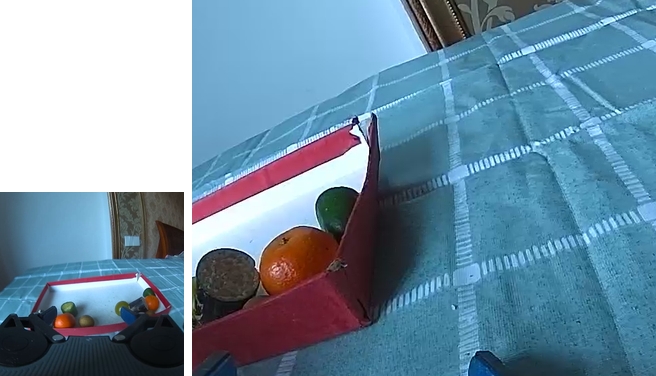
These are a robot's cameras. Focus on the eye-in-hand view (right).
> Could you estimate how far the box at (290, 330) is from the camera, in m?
0.221 metres.
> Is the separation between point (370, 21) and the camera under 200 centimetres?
Yes.
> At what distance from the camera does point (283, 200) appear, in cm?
39.1 centimetres.
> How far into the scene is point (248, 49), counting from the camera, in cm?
86.9 centimetres.
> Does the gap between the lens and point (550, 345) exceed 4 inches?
Yes.
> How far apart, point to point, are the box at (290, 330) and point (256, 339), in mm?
19 millimetres.
